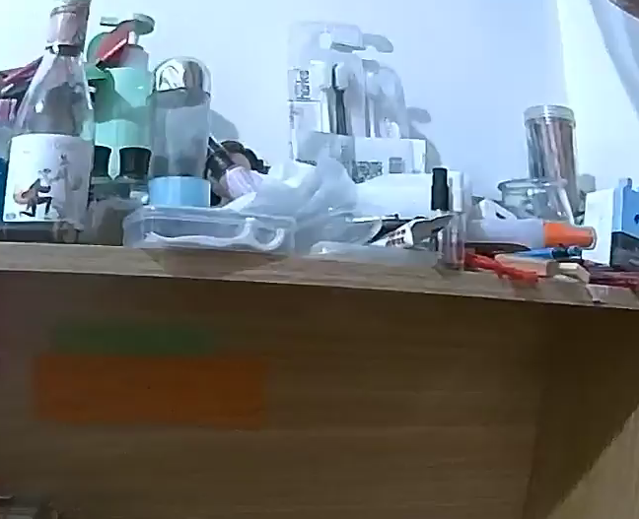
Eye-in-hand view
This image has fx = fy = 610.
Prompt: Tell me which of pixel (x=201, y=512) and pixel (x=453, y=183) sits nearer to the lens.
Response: Pixel (x=453, y=183), I think.

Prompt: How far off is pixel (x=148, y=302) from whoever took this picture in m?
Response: 0.513m, roughly.

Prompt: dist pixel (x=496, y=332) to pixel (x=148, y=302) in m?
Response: Estimated: 0.355m.

